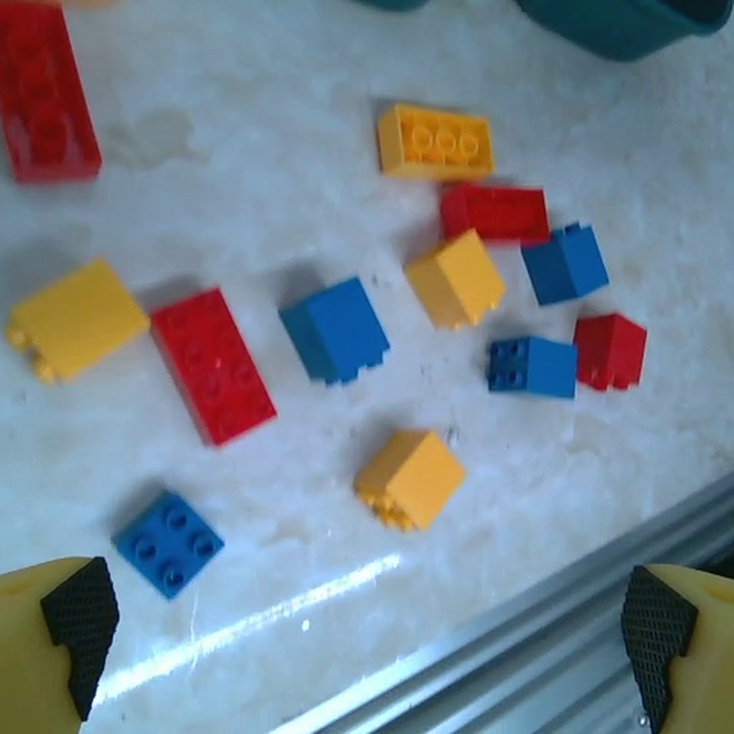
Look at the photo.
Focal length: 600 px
If the picture were reflected across its vertical centre line, is the blue lego at (168,543) then to the right or left of the blue brick at (566,268)? Answer in JSON.
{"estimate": "right"}
Suppose the photo is turned upside down. Does the blue lego at (168,543) end up nearer the top than the blue brick at (566,268)? Answer in JSON.
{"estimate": "yes"}
Starting your eye at the yellow lego at (84,317) in the image and moving it to the blue brick at (566,268), does your gaze move left or right? Answer in JSON.
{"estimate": "right"}
